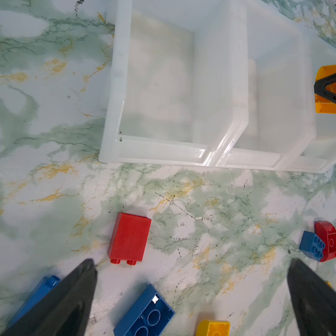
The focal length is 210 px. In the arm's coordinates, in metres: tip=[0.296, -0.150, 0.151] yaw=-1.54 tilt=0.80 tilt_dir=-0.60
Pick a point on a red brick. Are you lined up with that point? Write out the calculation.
Red brick: pixel (129, 236)
Going straight down, the gripper lands at: (120, 225)
Gap right in the picture ≈ 0.009 m
Gap up in the picture ≈ -0.010 m
Picture right, in the arm's axes = (cos(yaw), sin(yaw)) = (cos(-1.54), sin(-1.54)) = (0.031, -1.000)
Picture up, in the arm's axes = (-sin(yaw), cos(yaw)) = (1.000, 0.031)
Move = gap right * picture right + gap up * picture up = 0.009 * (0.031, -1.000) + (-0.010) * (1.000, 0.031) = (-0.010, -0.009) m
Goal = tip + move = (0.296, -0.150) + (-0.010, -0.009) = (0.286, -0.159) m
Distance to move = sqrt((-0.010)^2 + (-0.009)^2) = 0.013 m
Lined up (within 0.02 m)? 0.013 < 0.02, so yes
